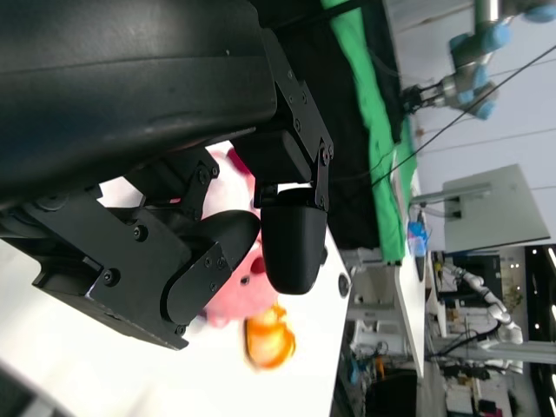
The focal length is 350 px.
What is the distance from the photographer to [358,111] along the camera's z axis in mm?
907

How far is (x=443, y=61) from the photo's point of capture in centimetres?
159.7

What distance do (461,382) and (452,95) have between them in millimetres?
4669

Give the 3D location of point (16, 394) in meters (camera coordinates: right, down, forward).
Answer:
(-0.183, 0.128, 0.235)

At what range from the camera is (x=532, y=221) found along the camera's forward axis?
48.96 inches

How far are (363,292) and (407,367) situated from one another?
0.625m

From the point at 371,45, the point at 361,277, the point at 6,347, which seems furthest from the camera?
the point at 361,277

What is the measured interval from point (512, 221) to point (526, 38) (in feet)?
2.774

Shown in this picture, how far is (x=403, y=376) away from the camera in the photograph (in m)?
2.547

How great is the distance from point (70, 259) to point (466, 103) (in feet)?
4.674

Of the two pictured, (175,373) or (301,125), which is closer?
(301,125)

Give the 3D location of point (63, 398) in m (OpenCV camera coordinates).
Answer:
(-0.167, 0.145, 0.260)

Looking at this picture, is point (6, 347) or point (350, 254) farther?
point (350, 254)

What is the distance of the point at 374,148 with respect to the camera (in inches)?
37.40

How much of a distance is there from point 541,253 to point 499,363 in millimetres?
3092

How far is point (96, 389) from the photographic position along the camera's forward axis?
0.930ft

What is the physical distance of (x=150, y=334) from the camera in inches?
3.59

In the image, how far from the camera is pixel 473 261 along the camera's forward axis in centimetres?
242.7

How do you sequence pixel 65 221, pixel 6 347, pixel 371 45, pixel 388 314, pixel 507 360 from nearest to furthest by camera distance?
pixel 65 221 → pixel 6 347 → pixel 371 45 → pixel 388 314 → pixel 507 360

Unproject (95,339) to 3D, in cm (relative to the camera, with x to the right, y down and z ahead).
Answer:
(-15.8, 11.1, 28.9)

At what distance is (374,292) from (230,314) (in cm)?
294.2

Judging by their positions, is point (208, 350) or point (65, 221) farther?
point (208, 350)

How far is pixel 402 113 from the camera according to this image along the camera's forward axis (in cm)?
129.6
